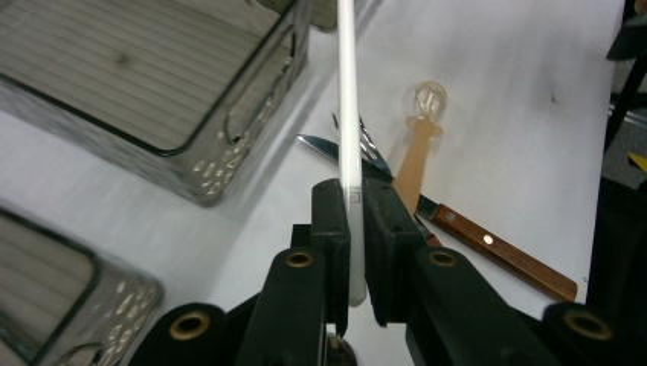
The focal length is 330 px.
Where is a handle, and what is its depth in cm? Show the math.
Pixel: (542, 278)
Endpoints: (436, 213), (574, 296)
Apparent size = sqrt((574 - 436)^2 + (296 - 213)^2) = 161 px
True size ≈ 9.6 cm
Depth = focal length * true size / apparent size = 330 * 9.6 / 161 = 19.7 cm
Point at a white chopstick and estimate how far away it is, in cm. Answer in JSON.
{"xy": [348, 113], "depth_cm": 9.2}
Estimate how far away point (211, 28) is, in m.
0.28
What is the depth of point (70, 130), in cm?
19.2
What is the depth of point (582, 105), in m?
0.28
